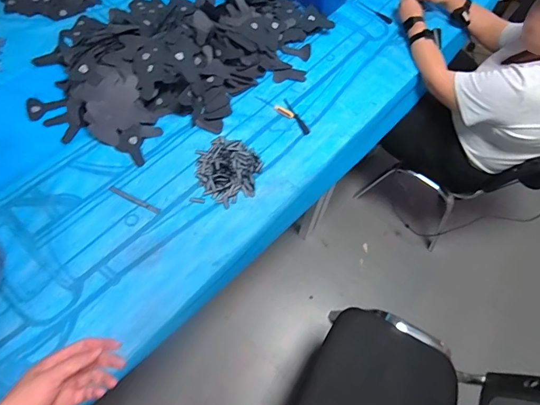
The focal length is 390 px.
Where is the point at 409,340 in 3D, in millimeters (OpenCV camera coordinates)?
(385, 374, 1087)

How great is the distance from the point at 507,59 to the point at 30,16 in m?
1.48

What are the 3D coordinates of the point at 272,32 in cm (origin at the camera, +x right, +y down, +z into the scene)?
(1.0, -51.0, 113.4)

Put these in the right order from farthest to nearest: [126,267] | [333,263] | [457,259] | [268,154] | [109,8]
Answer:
1. [333,263]
2. [457,259]
3. [109,8]
4. [268,154]
5. [126,267]

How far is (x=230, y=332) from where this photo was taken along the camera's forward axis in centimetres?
150.8

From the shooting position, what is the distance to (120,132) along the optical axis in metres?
1.01

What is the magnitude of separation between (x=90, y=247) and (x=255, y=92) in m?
0.56

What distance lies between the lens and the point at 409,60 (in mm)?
1140

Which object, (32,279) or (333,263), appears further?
(333,263)

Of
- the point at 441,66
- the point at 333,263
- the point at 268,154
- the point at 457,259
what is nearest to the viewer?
the point at 268,154

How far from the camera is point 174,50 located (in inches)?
39.33

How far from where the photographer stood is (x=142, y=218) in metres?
0.94

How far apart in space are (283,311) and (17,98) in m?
1.11

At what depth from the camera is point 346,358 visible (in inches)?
43.72

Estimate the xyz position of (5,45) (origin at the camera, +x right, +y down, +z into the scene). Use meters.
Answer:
(-0.773, -0.467, 1.187)

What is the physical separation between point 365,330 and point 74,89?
1.00 meters

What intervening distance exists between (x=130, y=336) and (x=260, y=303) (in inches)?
29.94

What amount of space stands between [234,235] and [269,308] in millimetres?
716

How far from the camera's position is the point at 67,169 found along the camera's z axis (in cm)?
100.7

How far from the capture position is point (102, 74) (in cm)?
98.4

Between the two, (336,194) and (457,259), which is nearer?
(457,259)

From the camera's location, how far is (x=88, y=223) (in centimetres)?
94.0

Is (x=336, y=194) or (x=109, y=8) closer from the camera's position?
(x=109, y=8)
